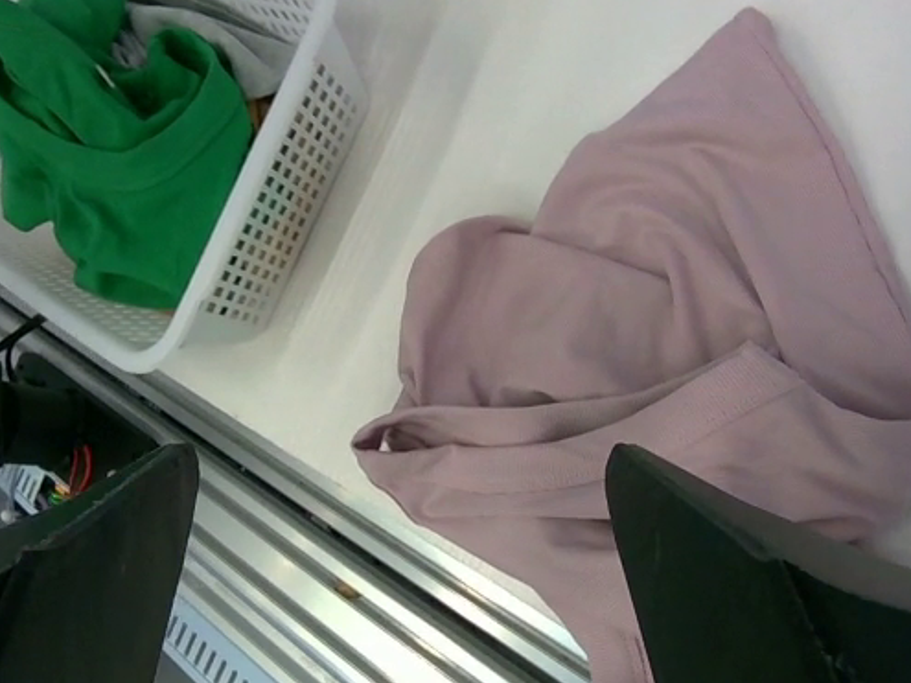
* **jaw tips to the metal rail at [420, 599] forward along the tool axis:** 85 millimetres
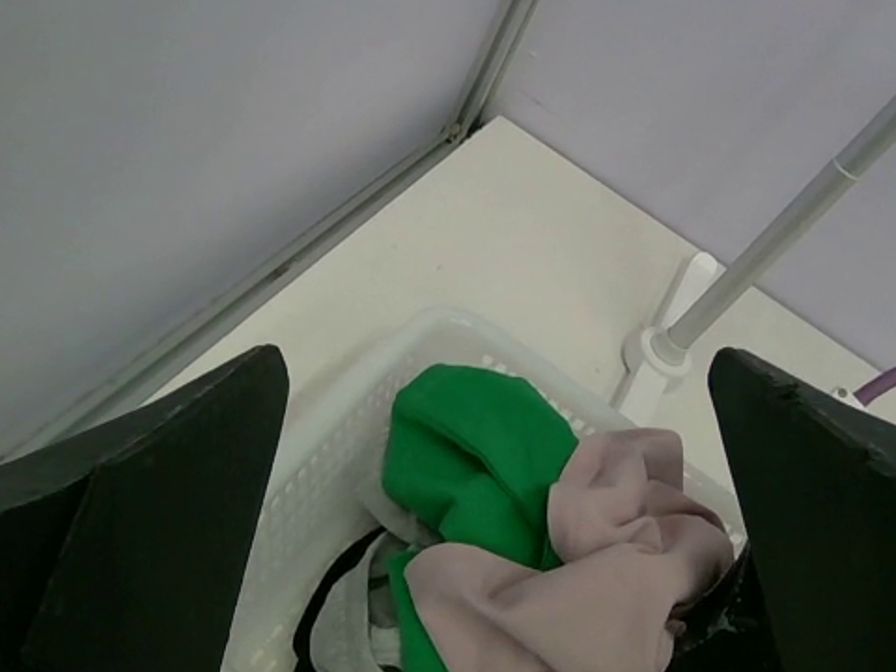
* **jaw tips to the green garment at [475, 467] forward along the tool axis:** 89 millimetres
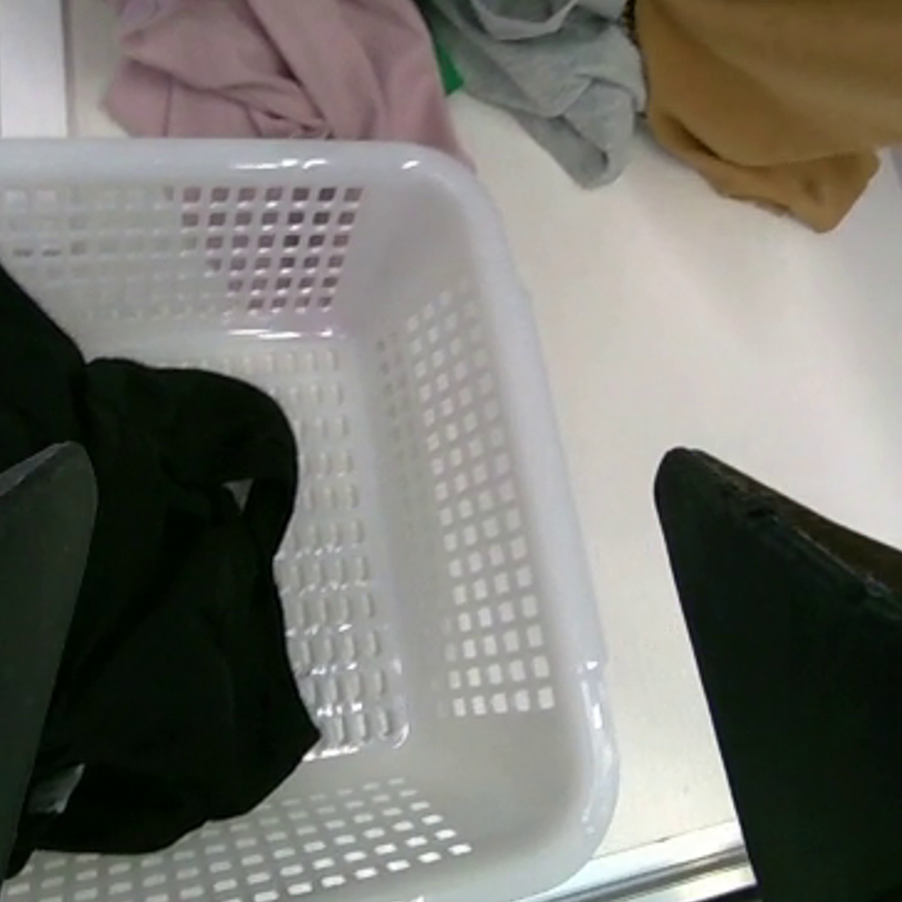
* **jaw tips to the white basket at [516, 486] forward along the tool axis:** 104 millimetres
